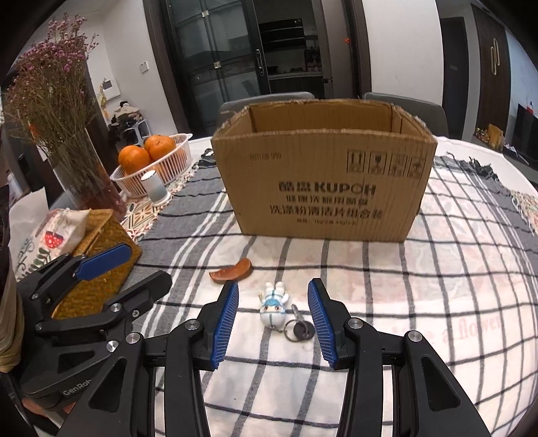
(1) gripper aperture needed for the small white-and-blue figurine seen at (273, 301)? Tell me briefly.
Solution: 2.5 cm
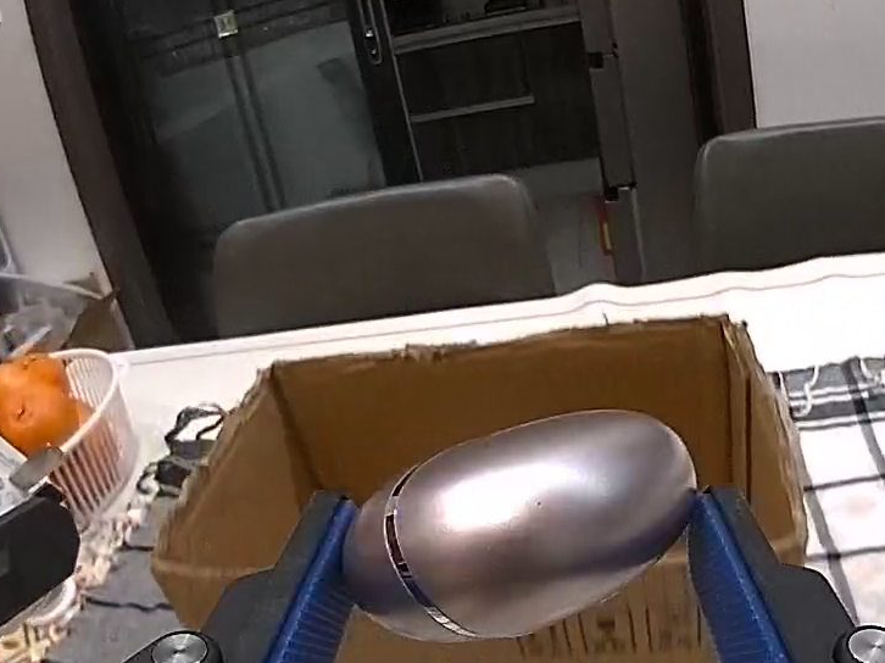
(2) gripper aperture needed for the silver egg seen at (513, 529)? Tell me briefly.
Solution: 2.6 cm
